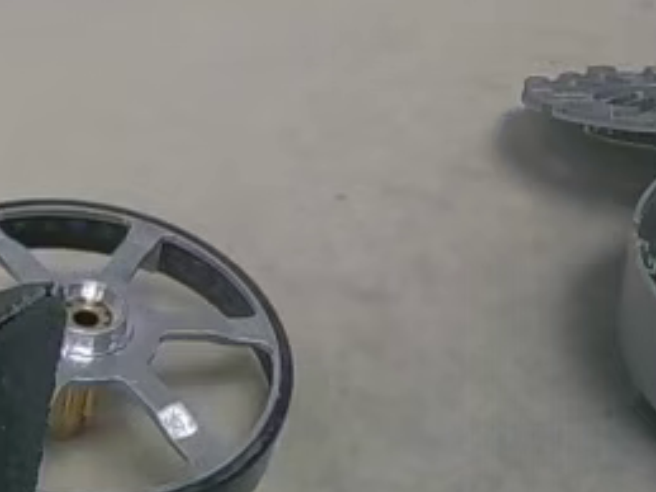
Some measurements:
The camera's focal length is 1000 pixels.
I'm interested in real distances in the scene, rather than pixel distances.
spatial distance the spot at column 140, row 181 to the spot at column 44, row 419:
0.201 m
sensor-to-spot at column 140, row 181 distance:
0.290 m
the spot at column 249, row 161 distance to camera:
0.298 m
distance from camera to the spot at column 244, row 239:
0.266 m
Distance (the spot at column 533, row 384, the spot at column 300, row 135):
0.119 m
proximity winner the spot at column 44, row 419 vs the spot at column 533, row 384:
The spot at column 44, row 419
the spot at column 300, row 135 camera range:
0.308 m
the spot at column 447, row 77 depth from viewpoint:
0.338 m
